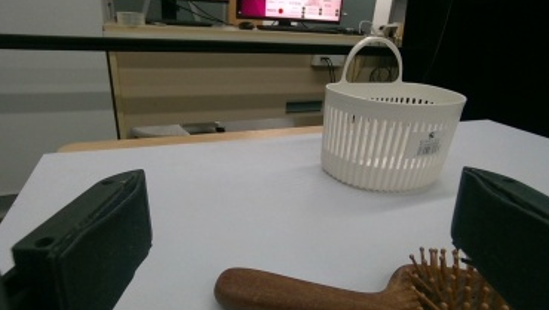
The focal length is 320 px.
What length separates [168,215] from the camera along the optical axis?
0.291m

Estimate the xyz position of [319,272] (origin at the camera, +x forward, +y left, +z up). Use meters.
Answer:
(0.236, -0.033, -0.086)

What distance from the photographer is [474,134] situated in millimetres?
586

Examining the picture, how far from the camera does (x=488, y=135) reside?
0.584 m

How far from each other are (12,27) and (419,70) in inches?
59.76

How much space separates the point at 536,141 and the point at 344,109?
0.445 m

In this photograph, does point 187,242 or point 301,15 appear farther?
point 301,15

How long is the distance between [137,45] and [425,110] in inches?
38.07

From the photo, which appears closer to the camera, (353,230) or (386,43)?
(353,230)

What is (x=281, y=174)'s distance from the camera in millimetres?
388

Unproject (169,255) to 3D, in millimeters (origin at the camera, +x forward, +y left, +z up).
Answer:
(241, 80, -77)

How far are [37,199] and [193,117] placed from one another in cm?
124.7

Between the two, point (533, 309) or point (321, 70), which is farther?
point (321, 70)

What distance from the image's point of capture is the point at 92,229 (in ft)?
0.205

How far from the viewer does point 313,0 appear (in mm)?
1827

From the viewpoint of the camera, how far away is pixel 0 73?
3.752ft

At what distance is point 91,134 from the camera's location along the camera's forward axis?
1336 millimetres
